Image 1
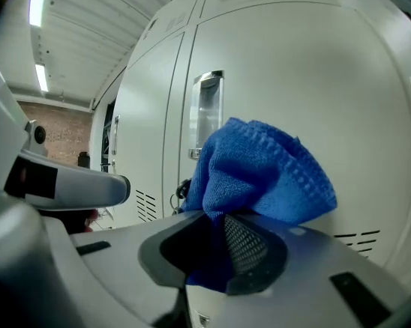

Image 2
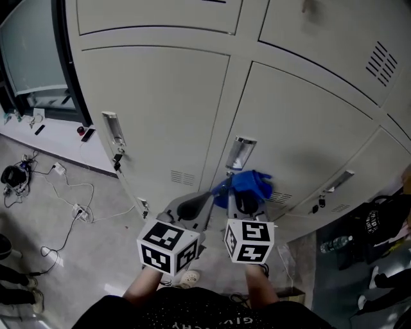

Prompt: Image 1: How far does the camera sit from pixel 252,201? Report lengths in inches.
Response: 3.0

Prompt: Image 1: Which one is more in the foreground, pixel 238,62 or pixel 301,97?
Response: pixel 301,97

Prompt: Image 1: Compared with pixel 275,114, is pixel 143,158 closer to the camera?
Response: No.

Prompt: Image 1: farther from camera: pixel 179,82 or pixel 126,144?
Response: pixel 126,144

